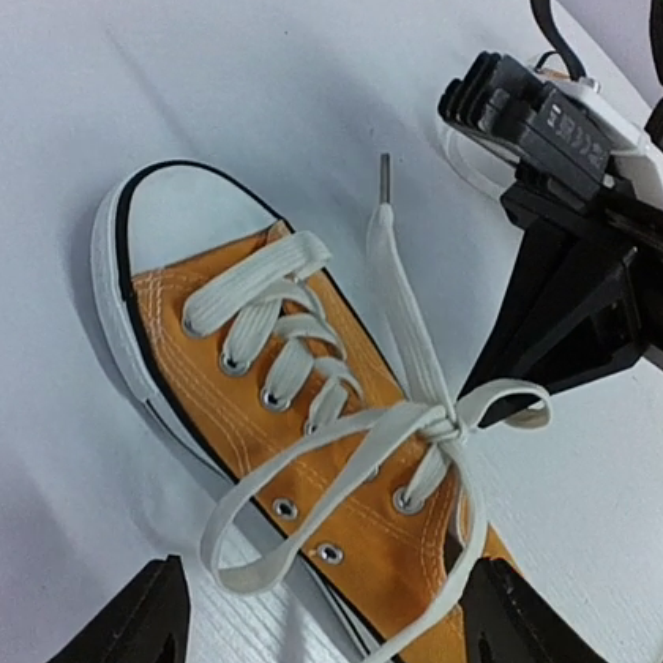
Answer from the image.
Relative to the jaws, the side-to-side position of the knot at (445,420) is 3 cm right.
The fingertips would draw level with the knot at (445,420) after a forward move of 7 cm.
